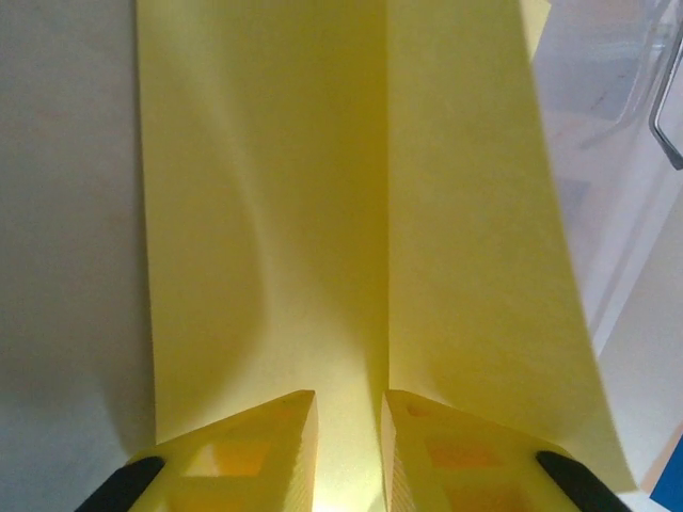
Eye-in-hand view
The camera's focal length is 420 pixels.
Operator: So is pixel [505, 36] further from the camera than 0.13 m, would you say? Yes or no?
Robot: No.
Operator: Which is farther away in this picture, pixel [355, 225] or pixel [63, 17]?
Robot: Pixel [355, 225].
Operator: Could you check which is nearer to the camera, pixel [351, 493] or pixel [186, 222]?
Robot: Pixel [186, 222].
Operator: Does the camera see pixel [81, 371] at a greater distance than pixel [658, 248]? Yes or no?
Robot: No.
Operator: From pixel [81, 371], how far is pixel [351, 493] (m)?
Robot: 0.099 m.
